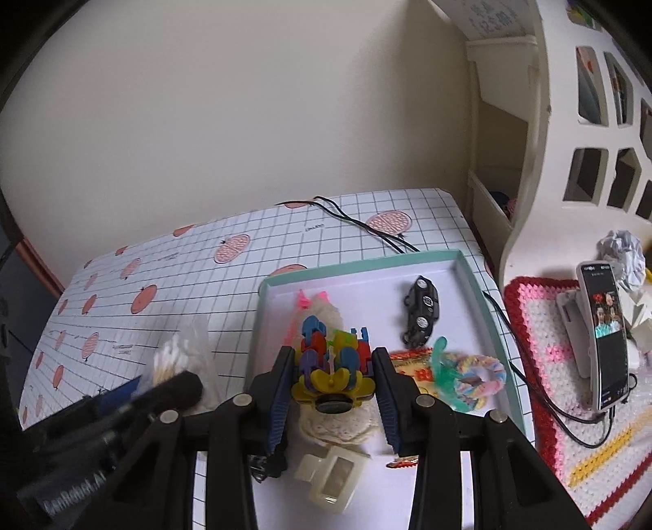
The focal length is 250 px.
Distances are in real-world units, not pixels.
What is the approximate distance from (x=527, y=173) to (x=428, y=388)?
283 mm

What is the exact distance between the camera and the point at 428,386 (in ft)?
0.58

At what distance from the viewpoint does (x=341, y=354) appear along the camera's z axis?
0.339 ft

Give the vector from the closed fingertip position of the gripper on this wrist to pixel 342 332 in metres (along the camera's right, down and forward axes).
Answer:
(0.004, -0.016, -0.016)

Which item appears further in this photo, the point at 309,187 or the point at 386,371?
the point at 309,187

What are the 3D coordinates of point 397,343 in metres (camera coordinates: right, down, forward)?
(0.065, 0.054, 0.231)

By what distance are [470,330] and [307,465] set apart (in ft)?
0.64

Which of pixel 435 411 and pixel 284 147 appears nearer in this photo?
pixel 435 411

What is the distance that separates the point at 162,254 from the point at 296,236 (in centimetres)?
32.4

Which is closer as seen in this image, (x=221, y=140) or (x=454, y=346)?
(x=454, y=346)

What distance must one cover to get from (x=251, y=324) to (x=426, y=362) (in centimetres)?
19.9

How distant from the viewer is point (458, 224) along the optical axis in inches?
13.04

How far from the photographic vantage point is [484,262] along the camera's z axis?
0.909ft

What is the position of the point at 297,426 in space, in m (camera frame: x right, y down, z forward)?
(-0.030, 0.124, 0.198)

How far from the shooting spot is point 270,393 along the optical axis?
8.4 cm

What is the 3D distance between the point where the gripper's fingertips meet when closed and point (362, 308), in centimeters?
14.0

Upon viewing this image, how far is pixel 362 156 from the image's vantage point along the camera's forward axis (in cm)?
44.1

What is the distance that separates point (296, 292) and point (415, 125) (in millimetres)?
376

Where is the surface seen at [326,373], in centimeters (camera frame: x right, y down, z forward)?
(-0.2, 3.5, 9.7)

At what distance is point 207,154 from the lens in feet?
1.45

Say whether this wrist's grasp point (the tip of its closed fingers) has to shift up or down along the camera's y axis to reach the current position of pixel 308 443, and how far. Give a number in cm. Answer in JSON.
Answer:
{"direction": "down", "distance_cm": 9.8}

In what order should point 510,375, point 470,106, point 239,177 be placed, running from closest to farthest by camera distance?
point 510,375
point 470,106
point 239,177

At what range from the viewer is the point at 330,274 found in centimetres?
28.4

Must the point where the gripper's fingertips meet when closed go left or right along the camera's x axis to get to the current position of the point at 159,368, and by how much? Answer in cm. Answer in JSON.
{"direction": "left", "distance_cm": 10.6}

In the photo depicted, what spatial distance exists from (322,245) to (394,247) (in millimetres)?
104

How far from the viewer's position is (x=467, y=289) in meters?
0.24

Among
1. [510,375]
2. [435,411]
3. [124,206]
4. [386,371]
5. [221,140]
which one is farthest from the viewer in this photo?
[124,206]
